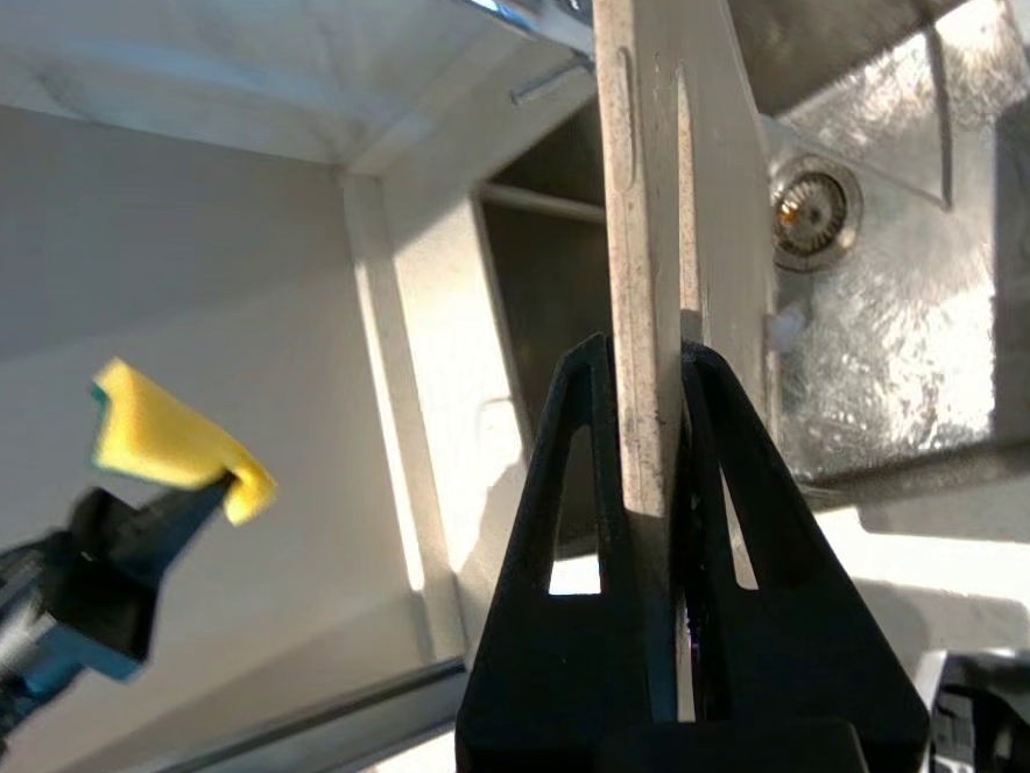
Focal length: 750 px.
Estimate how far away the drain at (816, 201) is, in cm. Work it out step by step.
Real span ~ 11.0 cm
Edges: (814, 157), (820, 266)
Apparent span = sqrt((820 - 814)**2 + (266 - 157)**2) = 109 px
Depth = focal length * real span / apparent span = 750 * 11.0 / 109 = 75.7 cm
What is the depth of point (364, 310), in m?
0.874
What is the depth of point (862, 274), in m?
0.700
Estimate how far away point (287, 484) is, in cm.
76.9
